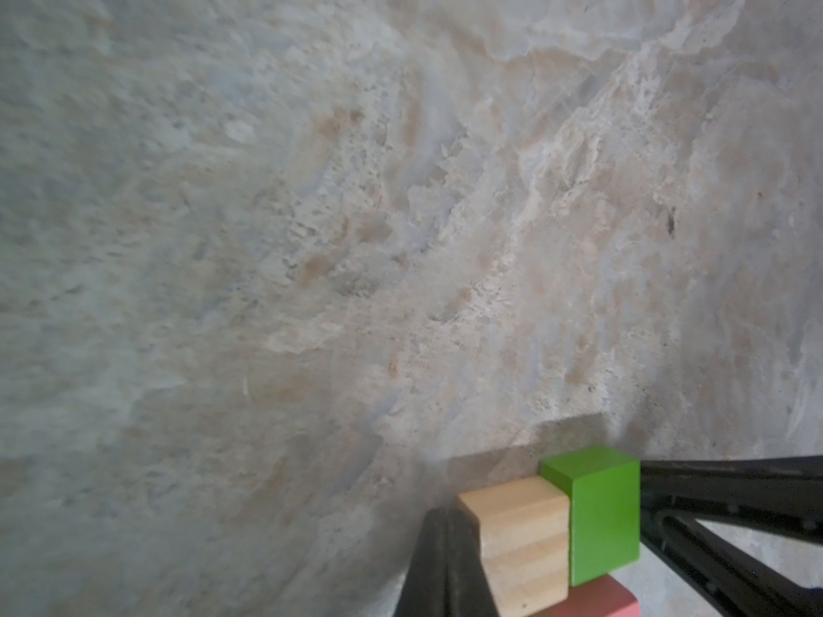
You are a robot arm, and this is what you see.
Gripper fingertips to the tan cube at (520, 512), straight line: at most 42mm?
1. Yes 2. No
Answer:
1
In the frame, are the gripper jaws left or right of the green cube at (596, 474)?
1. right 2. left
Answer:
2
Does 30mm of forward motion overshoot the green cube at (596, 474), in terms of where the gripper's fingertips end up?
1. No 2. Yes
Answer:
2
